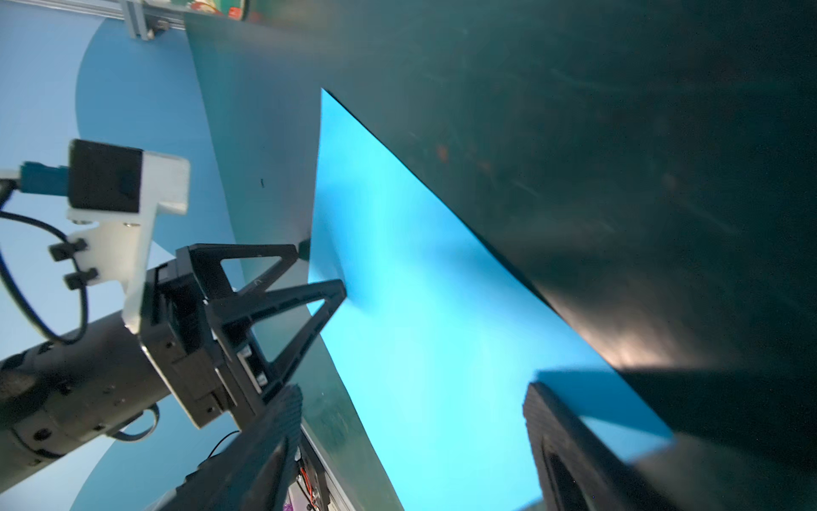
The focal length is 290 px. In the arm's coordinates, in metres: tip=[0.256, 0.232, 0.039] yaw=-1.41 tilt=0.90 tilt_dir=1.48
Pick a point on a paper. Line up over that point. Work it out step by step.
Paper: pixel (441, 331)
Going straight down, the gripper lands at: (470, 358)
Error right in the picture: about -0.015 m
Error up in the picture: about 0.005 m
Picture right, in the arm's axes = (cos(yaw), sin(yaw)) = (cos(-1.41), sin(-1.41)) = (0.160, -0.987)
Picture up, in the arm's axes = (-sin(yaw), cos(yaw)) = (0.987, 0.160)
Move = error right * picture right + error up * picture up = -0.015 * (0.160, -0.987) + 0.005 * (0.987, 0.160) = (0.003, 0.016) m
Target = tip + move = (0.256, 0.232) + (0.003, 0.016) = (0.259, 0.248) m
Length of the move = sqrt(0.003^2 + 0.016^2) = 0.016 m
Lined up before the move (within 0.02 m)? 0.016 < 0.02, so yes
